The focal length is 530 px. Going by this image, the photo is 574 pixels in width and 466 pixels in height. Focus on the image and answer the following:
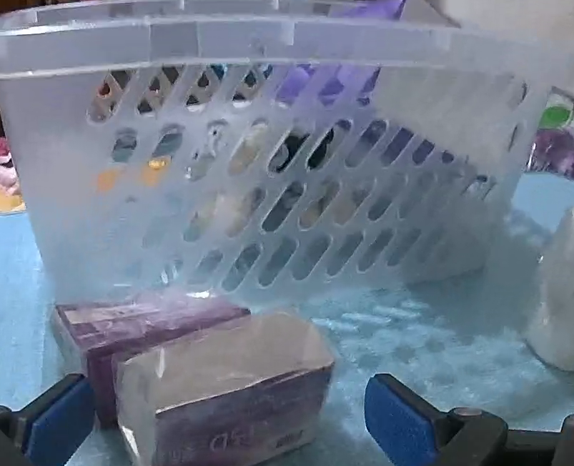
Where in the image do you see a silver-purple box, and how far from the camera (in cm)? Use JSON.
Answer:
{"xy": [229, 412], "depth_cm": 13.8}

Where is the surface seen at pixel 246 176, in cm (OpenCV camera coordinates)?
(-1.5, -2.2, 20.4)

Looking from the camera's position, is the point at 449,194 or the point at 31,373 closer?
the point at 31,373

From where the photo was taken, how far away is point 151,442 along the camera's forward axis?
0.130m

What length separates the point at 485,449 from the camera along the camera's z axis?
8.7 cm

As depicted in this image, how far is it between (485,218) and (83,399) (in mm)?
225

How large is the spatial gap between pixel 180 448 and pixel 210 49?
121mm

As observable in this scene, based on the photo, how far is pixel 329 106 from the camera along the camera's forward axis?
200 millimetres

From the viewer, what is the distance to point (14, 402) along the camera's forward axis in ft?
0.578

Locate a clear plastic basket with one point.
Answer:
(264,155)

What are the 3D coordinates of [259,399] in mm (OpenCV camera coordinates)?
(-7, 46, 142)

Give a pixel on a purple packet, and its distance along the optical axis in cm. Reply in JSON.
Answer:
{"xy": [343, 69], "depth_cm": 19.2}

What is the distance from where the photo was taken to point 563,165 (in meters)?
0.868

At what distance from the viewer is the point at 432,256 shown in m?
0.271

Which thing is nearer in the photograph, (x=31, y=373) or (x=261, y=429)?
(x=261, y=429)

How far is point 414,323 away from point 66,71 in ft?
0.596

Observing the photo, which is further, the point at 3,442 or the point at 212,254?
the point at 212,254

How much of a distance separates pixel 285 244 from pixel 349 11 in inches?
8.28

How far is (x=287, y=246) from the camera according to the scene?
231mm

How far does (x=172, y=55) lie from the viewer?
160mm

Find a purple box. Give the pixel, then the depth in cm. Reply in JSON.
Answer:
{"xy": [143, 326], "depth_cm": 16.9}
